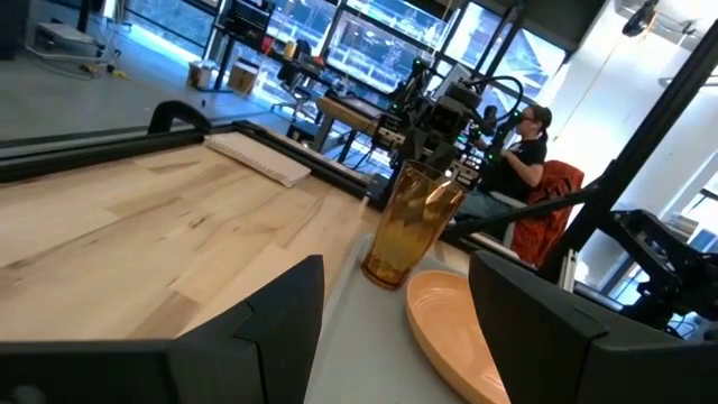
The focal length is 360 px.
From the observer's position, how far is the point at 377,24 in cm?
450.2

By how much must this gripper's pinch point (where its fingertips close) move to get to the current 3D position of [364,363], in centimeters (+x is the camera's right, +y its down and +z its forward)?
(-0.9, 12.7, 22.9)

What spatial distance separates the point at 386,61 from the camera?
461.6 centimetres

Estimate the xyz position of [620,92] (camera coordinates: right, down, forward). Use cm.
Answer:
(319.0, -140.1, 443.5)

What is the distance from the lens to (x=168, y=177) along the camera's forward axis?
483 mm

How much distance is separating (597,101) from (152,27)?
19.091ft

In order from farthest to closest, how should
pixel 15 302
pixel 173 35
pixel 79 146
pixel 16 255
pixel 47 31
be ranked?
1. pixel 173 35
2. pixel 47 31
3. pixel 79 146
4. pixel 16 255
5. pixel 15 302

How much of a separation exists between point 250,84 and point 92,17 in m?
1.79

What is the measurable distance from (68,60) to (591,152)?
224.09 inches

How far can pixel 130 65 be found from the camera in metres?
3.96

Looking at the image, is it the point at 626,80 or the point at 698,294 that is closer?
the point at 698,294

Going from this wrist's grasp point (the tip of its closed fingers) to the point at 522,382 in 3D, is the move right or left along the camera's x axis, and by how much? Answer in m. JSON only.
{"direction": "right", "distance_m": 0.025}

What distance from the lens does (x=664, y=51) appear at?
4.25 meters

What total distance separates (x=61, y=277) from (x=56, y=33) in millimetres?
4098

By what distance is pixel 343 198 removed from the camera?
728 millimetres

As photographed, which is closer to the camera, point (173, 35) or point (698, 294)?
point (698, 294)

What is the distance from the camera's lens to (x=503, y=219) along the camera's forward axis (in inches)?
29.08

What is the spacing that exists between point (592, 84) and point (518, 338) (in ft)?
18.18

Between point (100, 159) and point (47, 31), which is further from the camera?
point (47, 31)

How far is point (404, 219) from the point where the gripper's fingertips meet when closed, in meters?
0.34

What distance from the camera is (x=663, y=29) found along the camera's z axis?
4.22 meters

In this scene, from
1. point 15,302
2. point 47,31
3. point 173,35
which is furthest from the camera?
point 173,35

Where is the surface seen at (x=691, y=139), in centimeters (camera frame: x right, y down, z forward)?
(346.9, -70.0, 378.8)

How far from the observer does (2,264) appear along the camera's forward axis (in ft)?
0.86

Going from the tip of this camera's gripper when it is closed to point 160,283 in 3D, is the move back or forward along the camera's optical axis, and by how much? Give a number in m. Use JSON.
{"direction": "forward", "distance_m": 0.206}

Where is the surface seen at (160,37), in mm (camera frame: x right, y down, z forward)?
(-2659, -2222, 4745)

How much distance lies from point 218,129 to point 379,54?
4.32 meters
